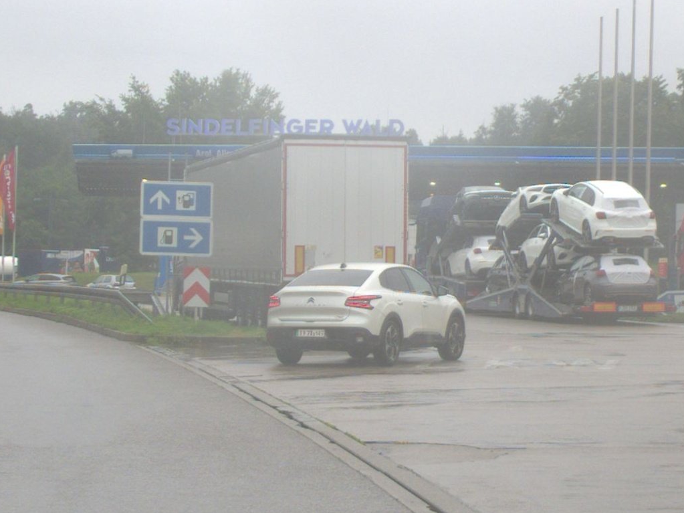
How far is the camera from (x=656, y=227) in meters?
58.2

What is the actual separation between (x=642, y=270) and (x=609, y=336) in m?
1.84

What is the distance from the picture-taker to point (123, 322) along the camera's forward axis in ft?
156

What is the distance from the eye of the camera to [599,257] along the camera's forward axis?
6092 centimetres

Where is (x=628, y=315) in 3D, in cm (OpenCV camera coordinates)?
(726, 148, 5798)

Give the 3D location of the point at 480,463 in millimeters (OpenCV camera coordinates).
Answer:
(1084, 1609, 17882)

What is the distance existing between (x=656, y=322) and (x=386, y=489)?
4306 cm

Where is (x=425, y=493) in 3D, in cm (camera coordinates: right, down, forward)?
(57, 161, 1568)

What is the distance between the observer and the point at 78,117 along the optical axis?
47513 millimetres

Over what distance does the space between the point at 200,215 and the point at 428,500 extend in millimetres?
33087

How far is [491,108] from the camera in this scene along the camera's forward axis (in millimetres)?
45341

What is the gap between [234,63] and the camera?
47.5 metres

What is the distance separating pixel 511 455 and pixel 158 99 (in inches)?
1184

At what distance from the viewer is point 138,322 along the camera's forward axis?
149 feet

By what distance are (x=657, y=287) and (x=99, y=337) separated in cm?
1666

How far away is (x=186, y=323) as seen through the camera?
44091 mm

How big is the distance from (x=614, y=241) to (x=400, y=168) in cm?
1427

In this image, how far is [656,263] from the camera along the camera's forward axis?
58087 millimetres
